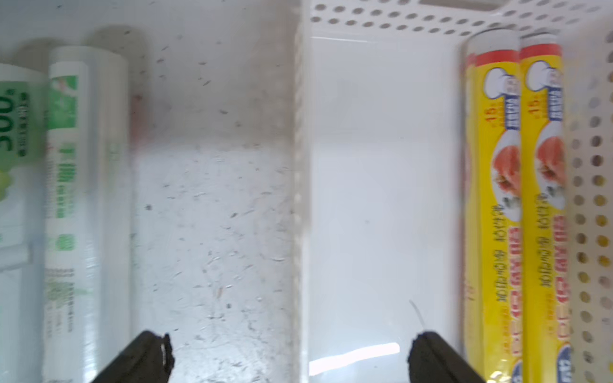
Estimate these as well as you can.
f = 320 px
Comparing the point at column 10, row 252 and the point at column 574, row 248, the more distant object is the point at column 574, row 248.
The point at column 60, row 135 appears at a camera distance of eighteen centimetres.
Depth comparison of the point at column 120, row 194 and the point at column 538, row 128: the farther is the point at column 538, row 128.
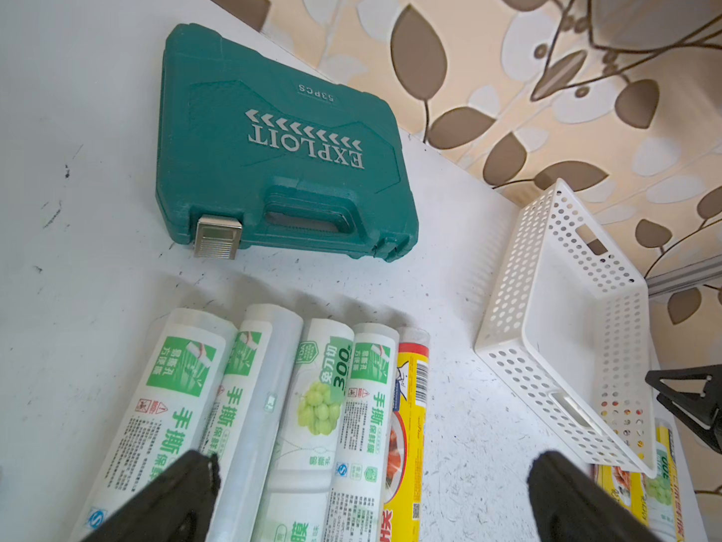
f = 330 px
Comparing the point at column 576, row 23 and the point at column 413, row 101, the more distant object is the point at column 413, row 101.
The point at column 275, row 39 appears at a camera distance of forty-six centimetres.
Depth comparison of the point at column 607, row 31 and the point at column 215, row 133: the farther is the point at column 607, row 31.
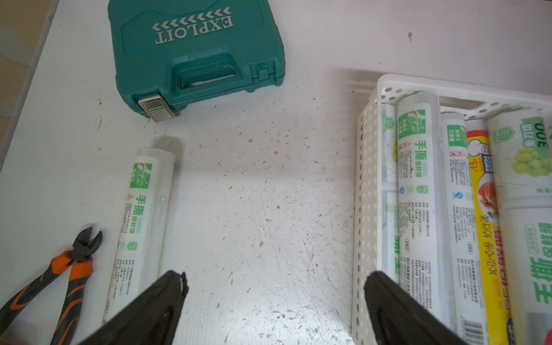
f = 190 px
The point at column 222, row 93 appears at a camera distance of thirty centimetres.
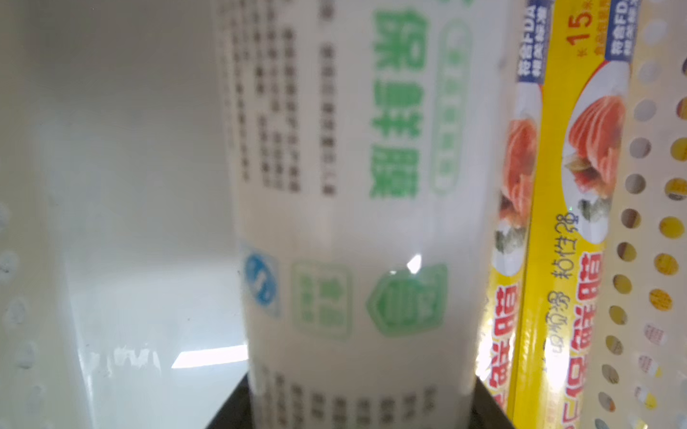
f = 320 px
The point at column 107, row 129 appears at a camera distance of twelve centimetres.
